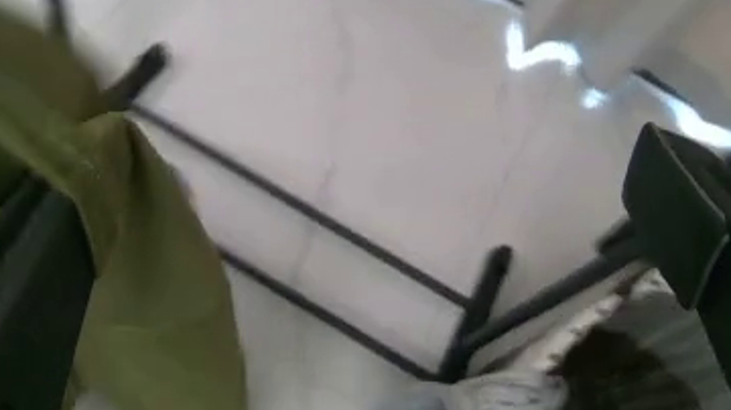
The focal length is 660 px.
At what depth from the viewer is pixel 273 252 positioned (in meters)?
1.09

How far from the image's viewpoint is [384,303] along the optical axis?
3.626 ft

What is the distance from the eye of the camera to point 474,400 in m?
0.56

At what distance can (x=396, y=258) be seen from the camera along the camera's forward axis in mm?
1137

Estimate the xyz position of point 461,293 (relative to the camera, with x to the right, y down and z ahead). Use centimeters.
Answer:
(16.4, 14.9, 114.9)

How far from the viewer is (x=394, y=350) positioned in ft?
3.53

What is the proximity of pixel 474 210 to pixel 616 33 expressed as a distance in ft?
1.48

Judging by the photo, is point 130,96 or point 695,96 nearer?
point 130,96

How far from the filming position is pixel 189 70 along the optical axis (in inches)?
47.04

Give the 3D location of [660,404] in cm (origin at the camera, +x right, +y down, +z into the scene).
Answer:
(45.0, 30.3, 104.0)

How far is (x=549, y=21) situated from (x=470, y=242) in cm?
47.6

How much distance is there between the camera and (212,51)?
1.22 m

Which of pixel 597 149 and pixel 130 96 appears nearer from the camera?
pixel 130 96

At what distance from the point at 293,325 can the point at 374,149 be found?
36.4cm

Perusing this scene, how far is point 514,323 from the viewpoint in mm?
861

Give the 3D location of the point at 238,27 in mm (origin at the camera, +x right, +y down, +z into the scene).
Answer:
(-249, -350, 1258)

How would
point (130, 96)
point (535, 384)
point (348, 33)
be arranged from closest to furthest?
point (535, 384)
point (130, 96)
point (348, 33)

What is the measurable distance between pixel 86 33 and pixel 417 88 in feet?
2.09

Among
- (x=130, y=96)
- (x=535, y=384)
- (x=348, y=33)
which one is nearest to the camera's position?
(x=535, y=384)

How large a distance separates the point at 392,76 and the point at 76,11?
61.9 centimetres

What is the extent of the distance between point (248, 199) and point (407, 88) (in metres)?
0.40

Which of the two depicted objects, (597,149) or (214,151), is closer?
(214,151)

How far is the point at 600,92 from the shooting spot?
54.26 inches
